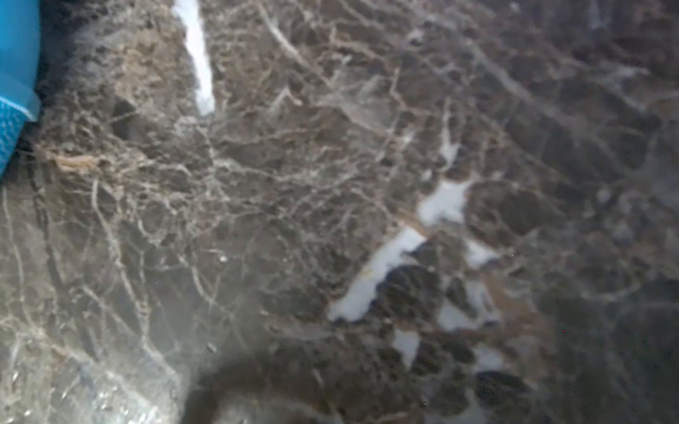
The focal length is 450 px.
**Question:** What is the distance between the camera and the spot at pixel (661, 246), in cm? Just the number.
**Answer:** 10

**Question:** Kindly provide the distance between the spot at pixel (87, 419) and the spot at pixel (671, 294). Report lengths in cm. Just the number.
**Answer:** 13

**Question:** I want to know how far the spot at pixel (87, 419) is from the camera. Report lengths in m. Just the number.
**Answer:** 0.10

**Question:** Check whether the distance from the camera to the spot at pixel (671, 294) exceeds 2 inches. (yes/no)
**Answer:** Yes.

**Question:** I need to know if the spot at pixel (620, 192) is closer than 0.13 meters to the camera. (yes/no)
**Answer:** Yes.

